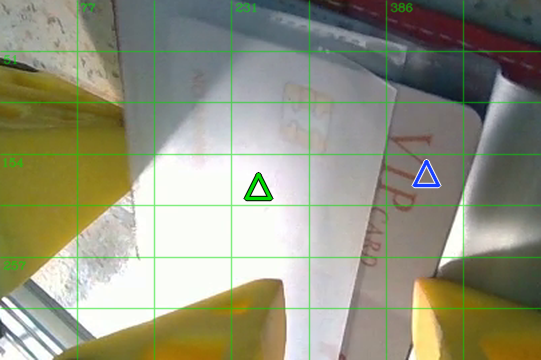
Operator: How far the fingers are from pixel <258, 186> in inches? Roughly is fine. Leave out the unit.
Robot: 1
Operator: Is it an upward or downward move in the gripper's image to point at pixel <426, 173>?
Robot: up
